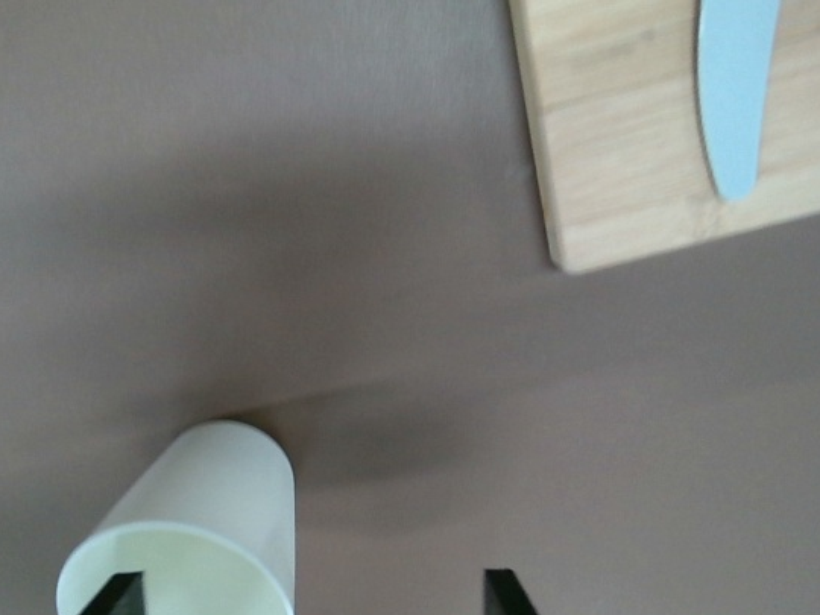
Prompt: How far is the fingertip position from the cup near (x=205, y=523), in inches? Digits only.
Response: 1.5

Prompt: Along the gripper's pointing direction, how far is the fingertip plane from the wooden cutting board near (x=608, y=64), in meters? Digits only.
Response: 0.034

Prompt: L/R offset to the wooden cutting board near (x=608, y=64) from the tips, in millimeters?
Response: right 91

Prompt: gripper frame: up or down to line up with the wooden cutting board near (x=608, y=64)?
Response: up

